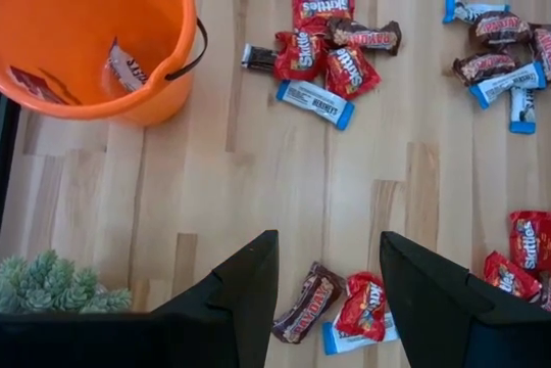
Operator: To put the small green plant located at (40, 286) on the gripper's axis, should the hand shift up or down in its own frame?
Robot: Down
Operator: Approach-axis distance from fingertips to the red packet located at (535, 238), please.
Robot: 262 mm
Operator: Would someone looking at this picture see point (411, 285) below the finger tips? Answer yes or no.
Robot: Yes
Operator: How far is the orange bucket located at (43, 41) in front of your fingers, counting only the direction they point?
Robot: 230 mm
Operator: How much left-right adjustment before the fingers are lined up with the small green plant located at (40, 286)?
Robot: Left: 227 mm
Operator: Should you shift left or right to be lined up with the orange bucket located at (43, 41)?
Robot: Left
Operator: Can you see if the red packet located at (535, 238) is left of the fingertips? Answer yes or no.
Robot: No
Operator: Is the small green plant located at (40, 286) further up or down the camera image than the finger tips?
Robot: Down
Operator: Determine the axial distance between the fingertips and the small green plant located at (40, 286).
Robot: 129 mm
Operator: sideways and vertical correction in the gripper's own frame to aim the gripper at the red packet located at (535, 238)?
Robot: Right: 277 mm / down: 141 mm
